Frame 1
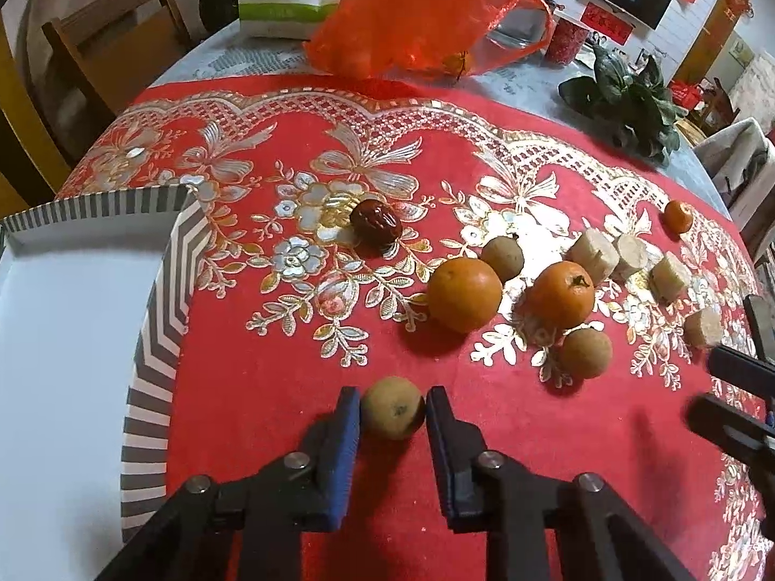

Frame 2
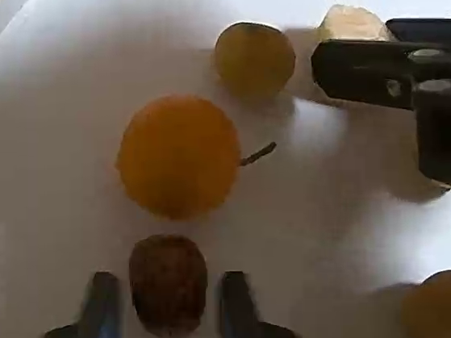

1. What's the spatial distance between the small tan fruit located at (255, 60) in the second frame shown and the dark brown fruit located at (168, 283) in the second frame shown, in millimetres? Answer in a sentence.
It comes to 73 millimeters.
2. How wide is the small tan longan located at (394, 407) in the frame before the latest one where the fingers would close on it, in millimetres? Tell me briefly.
Roughly 22 millimeters.
